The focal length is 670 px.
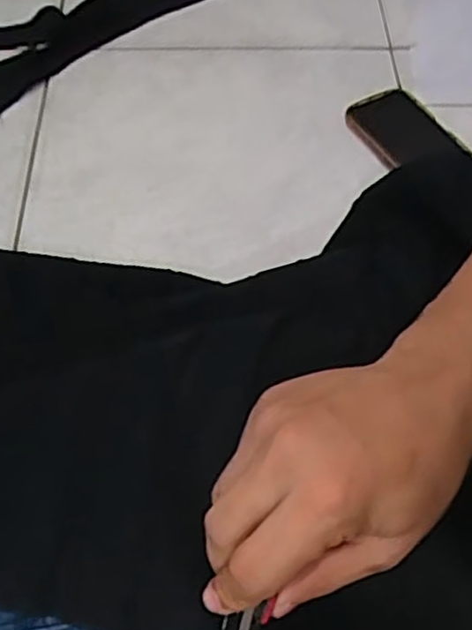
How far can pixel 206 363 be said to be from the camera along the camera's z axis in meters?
0.616

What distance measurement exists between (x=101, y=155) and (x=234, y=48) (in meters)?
0.229

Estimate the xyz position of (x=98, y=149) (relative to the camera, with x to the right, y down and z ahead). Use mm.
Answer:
(-144, -173, 713)

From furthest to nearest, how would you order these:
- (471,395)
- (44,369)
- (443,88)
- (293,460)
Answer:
(443,88), (44,369), (471,395), (293,460)

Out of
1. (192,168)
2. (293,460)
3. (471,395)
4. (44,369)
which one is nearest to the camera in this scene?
(293,460)

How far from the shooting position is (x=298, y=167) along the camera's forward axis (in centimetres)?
69.7

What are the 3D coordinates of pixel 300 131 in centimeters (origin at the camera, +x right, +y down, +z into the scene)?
(6.8, -19.4, 72.3)

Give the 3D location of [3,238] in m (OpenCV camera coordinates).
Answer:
(-0.218, -0.071, 0.633)

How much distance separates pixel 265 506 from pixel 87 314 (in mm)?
374

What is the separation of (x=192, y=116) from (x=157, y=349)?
284 millimetres

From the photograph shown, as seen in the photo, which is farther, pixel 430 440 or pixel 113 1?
pixel 113 1

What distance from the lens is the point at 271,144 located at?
0.715 m

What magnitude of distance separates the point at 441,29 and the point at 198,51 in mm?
294

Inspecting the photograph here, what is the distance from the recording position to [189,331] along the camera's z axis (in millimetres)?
601

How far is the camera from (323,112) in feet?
2.421

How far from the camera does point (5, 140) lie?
0.716 metres

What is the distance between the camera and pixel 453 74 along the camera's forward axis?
2.565 ft

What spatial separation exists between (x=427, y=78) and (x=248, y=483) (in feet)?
2.133

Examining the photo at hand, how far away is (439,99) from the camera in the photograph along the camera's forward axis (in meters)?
0.757

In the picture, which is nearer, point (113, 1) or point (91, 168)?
point (91, 168)

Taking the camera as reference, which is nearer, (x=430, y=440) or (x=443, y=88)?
(x=430, y=440)

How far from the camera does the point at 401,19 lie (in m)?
0.831

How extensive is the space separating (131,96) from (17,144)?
14.1 centimetres
